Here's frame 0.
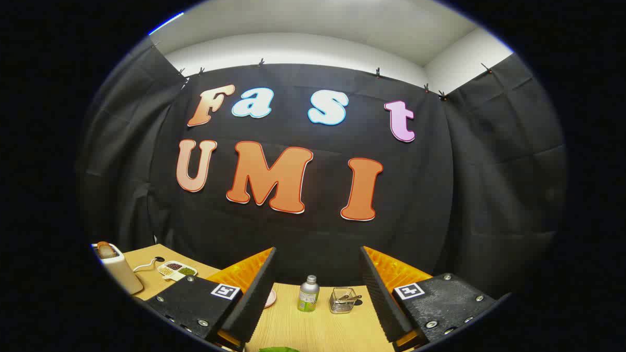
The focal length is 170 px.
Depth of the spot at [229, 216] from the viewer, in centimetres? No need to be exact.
67 centimetres.
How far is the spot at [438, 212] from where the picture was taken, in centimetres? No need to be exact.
66 centimetres.
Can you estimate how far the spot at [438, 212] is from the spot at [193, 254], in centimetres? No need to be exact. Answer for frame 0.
130 centimetres.
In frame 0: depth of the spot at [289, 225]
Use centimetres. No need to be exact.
66 centimetres.
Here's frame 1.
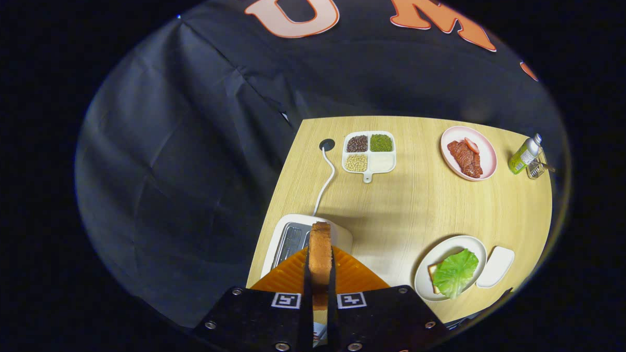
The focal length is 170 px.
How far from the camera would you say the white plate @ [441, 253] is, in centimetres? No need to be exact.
26 centimetres.
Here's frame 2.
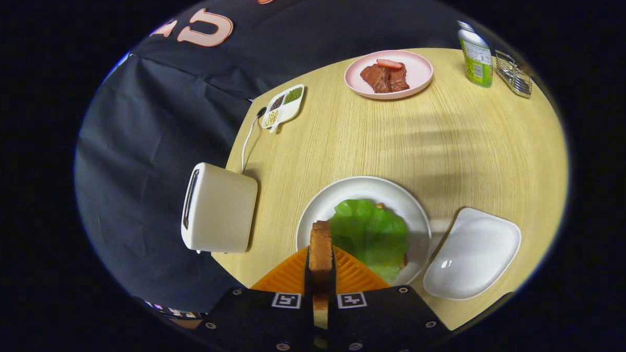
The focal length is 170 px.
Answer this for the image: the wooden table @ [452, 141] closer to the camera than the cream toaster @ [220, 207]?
Yep.
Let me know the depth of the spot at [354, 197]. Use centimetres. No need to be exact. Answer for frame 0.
67 centimetres.
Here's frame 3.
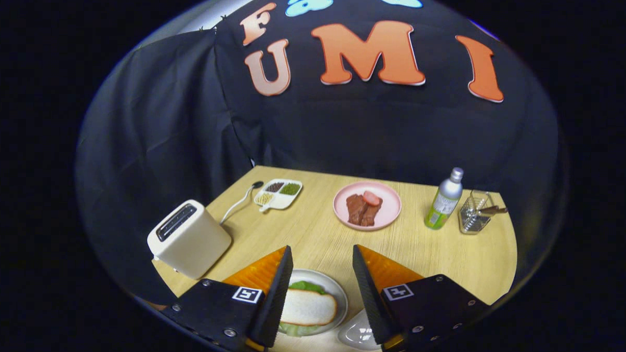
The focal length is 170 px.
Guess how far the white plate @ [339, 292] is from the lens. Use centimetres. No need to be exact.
24 centimetres.
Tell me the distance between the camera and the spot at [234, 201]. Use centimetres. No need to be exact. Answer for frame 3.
60 centimetres.
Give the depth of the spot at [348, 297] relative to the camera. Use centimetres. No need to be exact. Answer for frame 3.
25 centimetres.
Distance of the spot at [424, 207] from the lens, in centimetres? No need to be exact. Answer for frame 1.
35 centimetres.
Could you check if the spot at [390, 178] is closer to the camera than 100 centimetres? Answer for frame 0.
Yep.
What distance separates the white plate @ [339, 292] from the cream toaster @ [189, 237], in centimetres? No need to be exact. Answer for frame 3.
35 centimetres.
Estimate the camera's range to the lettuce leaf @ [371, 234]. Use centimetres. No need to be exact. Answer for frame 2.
18 centimetres.
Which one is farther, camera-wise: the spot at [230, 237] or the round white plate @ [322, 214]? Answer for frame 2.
The spot at [230, 237].
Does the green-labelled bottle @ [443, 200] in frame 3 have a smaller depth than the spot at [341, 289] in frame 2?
Nope.
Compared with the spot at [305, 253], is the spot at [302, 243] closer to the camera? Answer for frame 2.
Nope.
